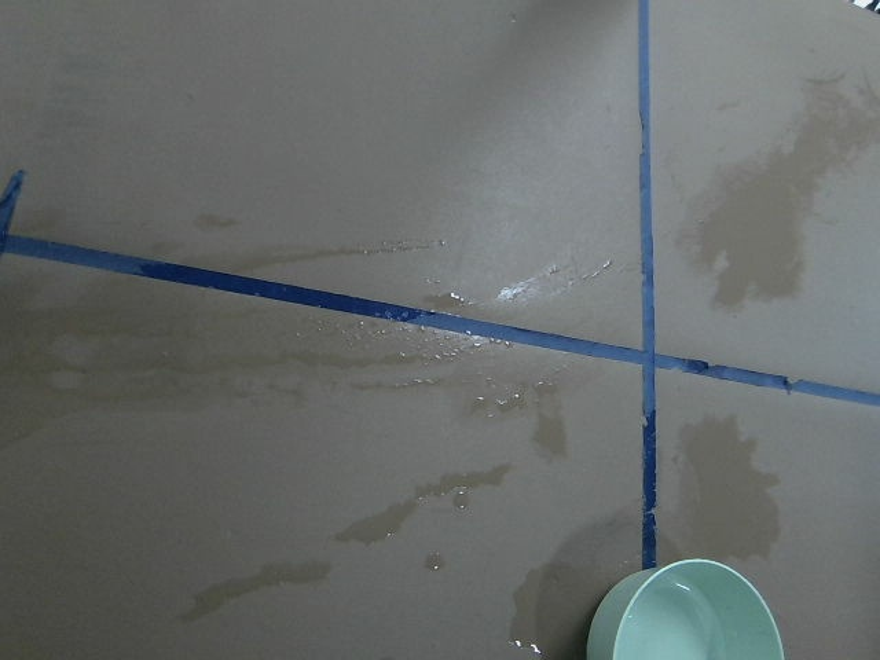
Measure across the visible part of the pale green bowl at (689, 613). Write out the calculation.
Physical span ~ 10.2 cm
Opposite edges: (597, 609), (769, 609)
Span in pixels = 769 - 597 = 172 px
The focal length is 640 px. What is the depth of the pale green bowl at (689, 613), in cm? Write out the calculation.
Distance = focal length * physical span / span in pixels = 640 * 10.2 / 172 = 38.0 cm
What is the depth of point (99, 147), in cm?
35.1
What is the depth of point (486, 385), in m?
0.398
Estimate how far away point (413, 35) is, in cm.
43.7
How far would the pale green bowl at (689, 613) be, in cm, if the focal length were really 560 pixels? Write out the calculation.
Distance = focal length * physical span / span in pixels = 560 * 10.2 / 172 = 33.2 cm
